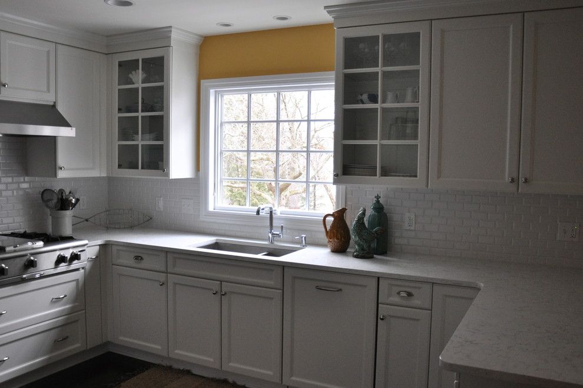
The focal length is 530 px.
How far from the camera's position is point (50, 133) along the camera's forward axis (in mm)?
3654

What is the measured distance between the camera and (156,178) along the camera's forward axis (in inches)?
165

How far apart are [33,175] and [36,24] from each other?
111cm

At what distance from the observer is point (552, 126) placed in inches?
112

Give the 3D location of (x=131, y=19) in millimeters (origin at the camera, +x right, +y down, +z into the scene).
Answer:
(-1115, -1213, 3695)

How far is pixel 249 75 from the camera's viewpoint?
13.2 ft

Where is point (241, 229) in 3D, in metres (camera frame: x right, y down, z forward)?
(-0.39, 0.27, 4.12)

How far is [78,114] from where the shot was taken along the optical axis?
4.08m

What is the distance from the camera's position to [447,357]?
1641mm

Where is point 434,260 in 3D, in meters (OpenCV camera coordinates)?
(0.88, 0.41, 3.26)

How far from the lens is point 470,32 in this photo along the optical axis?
3000 millimetres

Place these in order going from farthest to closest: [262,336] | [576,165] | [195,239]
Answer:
[195,239] → [262,336] → [576,165]

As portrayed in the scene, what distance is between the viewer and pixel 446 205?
3.44 metres

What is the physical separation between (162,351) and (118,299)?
0.52 meters

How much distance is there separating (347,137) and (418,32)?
2.47 feet

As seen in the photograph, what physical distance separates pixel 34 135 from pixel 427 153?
8.76 ft

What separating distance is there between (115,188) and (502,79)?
3333 millimetres

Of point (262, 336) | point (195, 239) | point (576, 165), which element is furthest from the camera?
point (195, 239)

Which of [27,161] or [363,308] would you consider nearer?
[363,308]

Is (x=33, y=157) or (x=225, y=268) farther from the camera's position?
(x=33, y=157)

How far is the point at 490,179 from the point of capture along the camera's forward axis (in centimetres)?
299

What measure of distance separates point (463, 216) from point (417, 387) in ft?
3.63

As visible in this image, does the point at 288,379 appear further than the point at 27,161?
No
